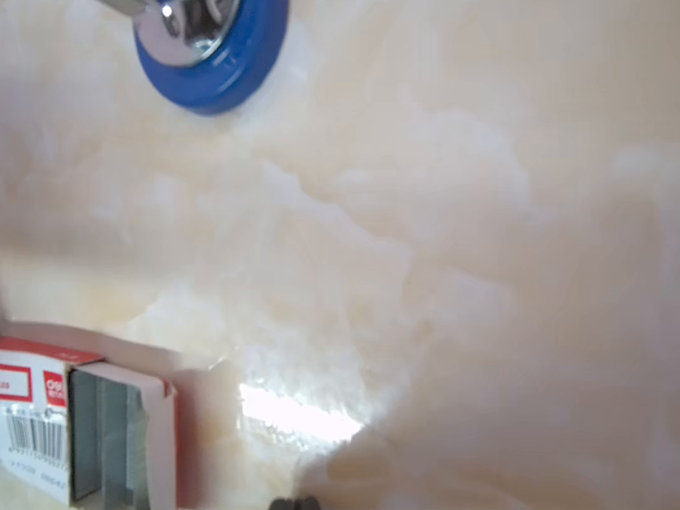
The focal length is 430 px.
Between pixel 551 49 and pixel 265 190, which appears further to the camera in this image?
pixel 265 190

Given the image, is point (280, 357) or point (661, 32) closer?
point (661, 32)

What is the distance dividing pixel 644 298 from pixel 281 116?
2.80 inches

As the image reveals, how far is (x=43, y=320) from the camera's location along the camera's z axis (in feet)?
0.417

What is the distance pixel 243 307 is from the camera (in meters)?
0.098

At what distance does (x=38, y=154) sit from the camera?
0.122 m

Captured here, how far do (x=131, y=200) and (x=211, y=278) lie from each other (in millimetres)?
32

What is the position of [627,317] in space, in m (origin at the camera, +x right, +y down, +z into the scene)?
(0.044, 0.009, 0.072)

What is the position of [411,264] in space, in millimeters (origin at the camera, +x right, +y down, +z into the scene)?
(13, 2, 83)

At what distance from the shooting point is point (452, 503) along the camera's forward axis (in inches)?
3.27

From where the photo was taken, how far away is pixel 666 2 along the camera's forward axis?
0.223ft

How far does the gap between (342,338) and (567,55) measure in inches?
2.34

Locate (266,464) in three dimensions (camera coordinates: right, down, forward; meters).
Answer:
(-0.018, 0.047, 0.099)

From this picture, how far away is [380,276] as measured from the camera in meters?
0.085

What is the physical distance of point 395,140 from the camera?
0.083 metres

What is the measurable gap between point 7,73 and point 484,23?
13.7 centimetres

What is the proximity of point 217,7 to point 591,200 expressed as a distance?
75 millimetres

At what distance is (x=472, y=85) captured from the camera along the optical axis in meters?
0.078

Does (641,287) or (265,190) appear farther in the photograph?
(265,190)

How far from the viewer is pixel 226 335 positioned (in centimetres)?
10.0

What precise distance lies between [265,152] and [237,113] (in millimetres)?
11
